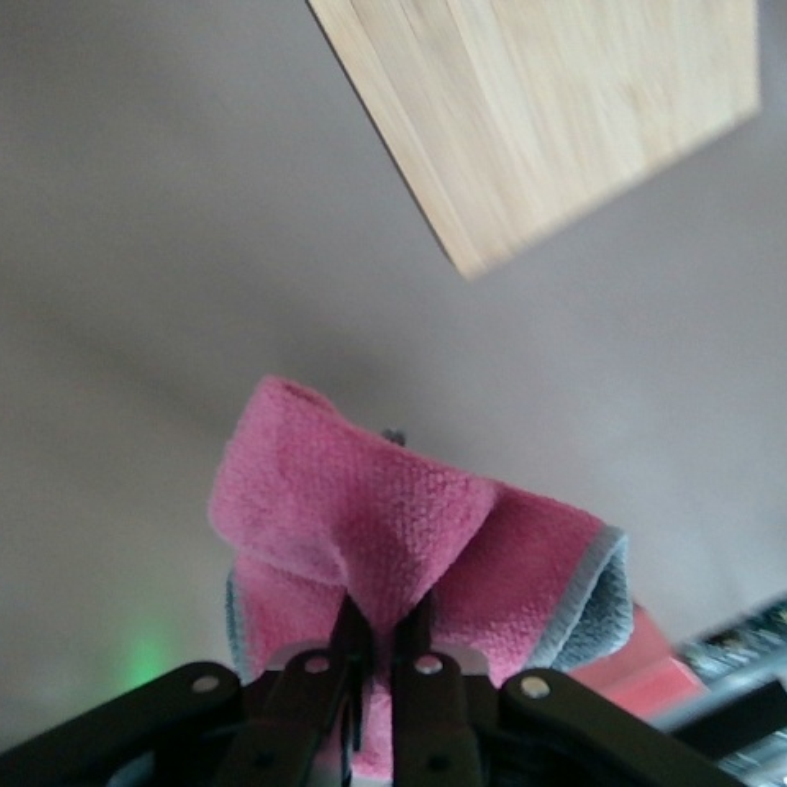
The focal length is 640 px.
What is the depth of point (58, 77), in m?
0.32
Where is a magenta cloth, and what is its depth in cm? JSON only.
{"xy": [327, 509], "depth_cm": 15.3}
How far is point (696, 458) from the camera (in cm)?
77.6
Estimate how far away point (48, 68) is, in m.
0.32
